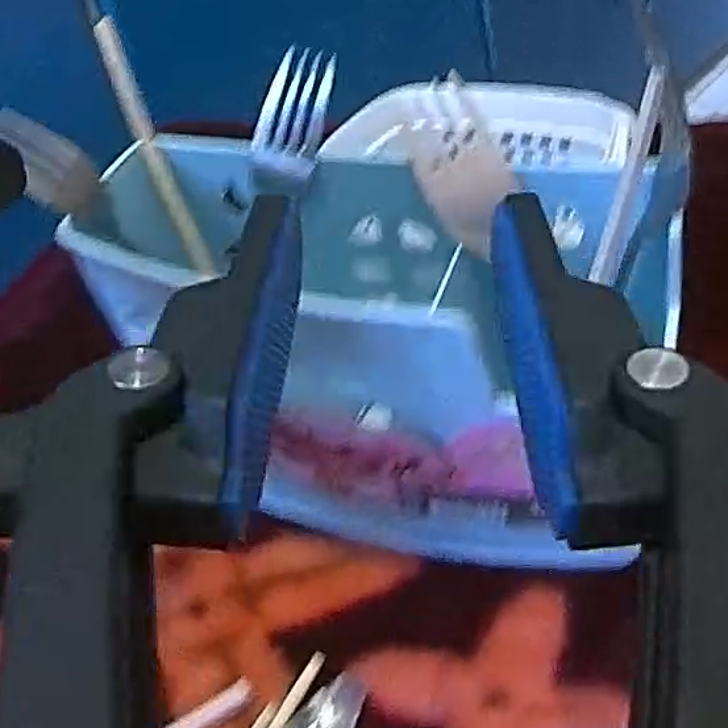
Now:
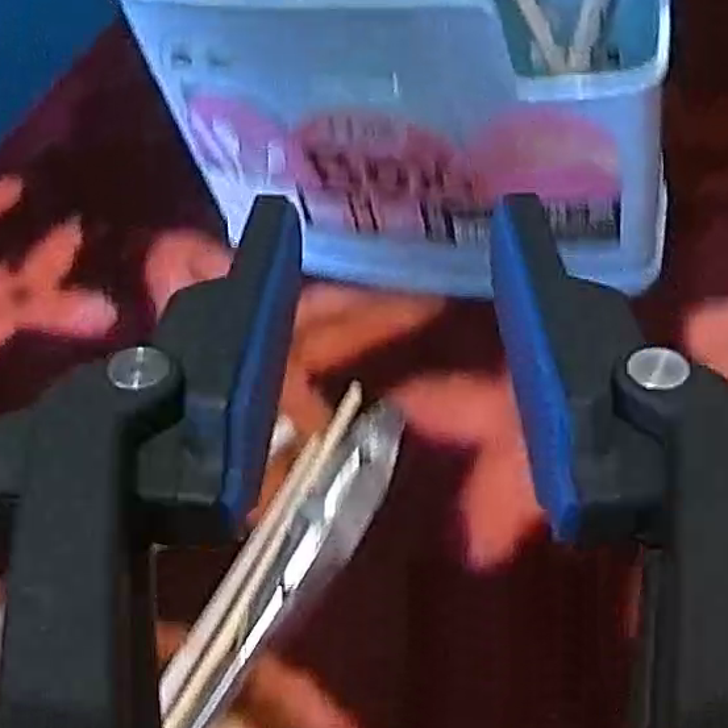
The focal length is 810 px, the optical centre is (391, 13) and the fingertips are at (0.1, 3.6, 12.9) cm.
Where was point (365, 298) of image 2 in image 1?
[333, 552]
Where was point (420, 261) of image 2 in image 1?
[393, 525]
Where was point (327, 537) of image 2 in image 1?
out of view
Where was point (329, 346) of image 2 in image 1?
[291, 605]
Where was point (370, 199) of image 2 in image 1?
[342, 468]
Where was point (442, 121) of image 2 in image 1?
[418, 419]
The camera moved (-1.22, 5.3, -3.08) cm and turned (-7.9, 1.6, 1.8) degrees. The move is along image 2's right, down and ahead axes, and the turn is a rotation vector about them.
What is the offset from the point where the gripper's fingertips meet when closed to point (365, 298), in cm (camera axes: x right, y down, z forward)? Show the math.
In image 1: (333, 552)
Lens distortion: too large to triangulate
Estimated depth: about 30.9 cm
Right of the camera: about -1.1 cm
Down from the camera: about 11.4 cm
Offset = (right, down, depth) - fingertips = (-1.1, 11.4, 30.9) - (0.1, 3.6, 12.9) = (-1.2, 7.8, 18.0) cm
Between the fingers? no
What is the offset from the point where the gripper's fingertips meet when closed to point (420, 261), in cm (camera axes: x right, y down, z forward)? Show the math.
In image 1: (393, 525)
Lens distortion: too large to triangulate
Estimated depth: about 30.8 cm
Right of the camera: about 1.1 cm
Down from the camera: about 9.8 cm
Offset = (right, down, depth) - fingertips = (1.1, 9.8, 30.8) - (0.1, 3.6, 12.9) = (1.0, 6.2, 17.9) cm
Between the fingers? no
